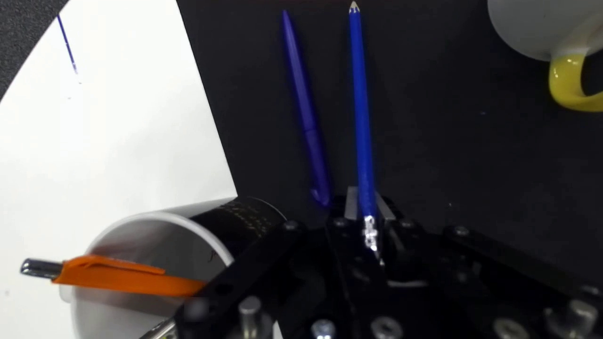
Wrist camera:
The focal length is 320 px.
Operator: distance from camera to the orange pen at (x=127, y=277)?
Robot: 15.4 centimetres
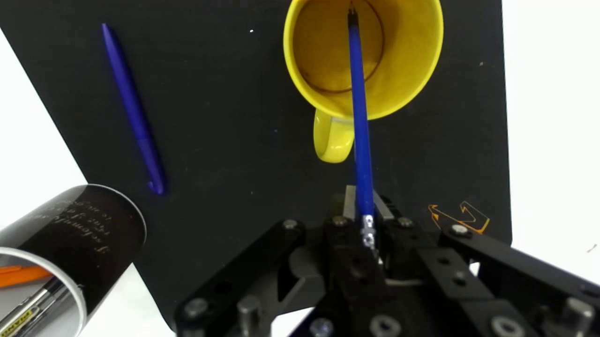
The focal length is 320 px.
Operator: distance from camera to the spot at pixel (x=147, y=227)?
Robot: 30.3 centimetres
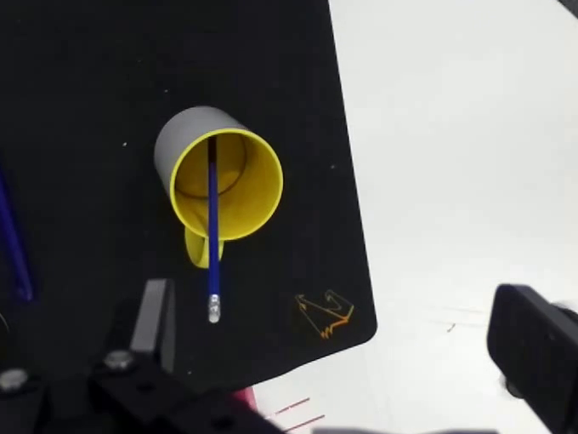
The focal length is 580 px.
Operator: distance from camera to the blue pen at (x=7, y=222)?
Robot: 44.7 centimetres
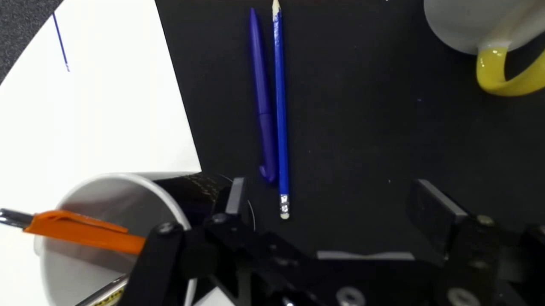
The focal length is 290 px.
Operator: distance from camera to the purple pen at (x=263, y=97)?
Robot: 22.7 centimetres
